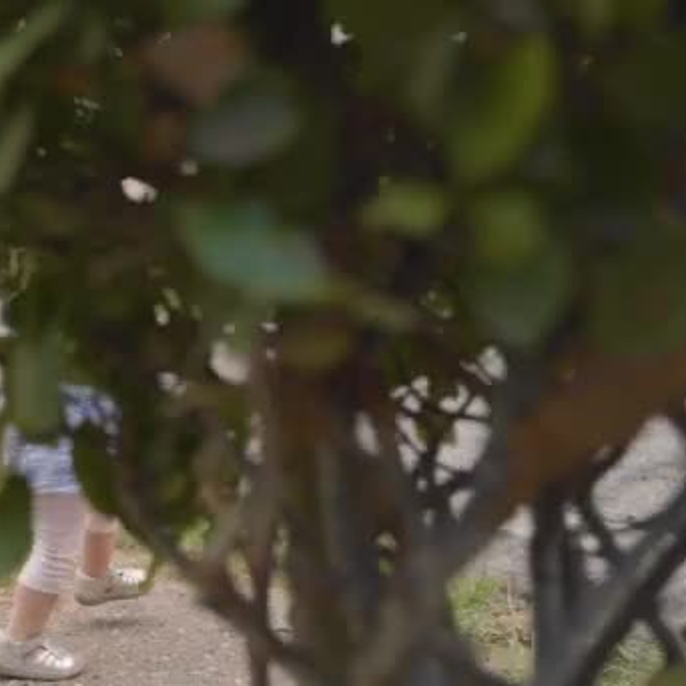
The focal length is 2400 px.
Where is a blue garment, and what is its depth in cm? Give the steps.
Position in the image: (59, 452)
Edge pixels: (25, 478), (105, 396)
Size in the image = √((105 − 25)² + (478 − 396)²) = 115 px
True size ≈ 19.0 cm
Depth = focal length × true size ÷ size in the image = 2400 × 19.0 ÷ 115 = 396.5 cm
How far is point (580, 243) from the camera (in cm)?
254.6
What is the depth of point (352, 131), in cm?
269.8
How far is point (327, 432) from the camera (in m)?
2.730
